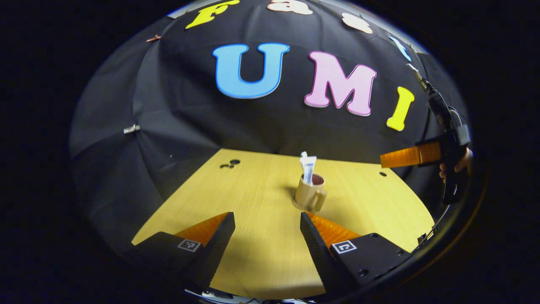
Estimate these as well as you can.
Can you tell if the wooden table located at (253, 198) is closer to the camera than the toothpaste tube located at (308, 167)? No.
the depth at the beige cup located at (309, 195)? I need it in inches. 14.2 inches.
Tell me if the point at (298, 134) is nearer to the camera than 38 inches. Yes.
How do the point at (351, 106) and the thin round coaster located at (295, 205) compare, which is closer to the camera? The thin round coaster located at (295, 205).
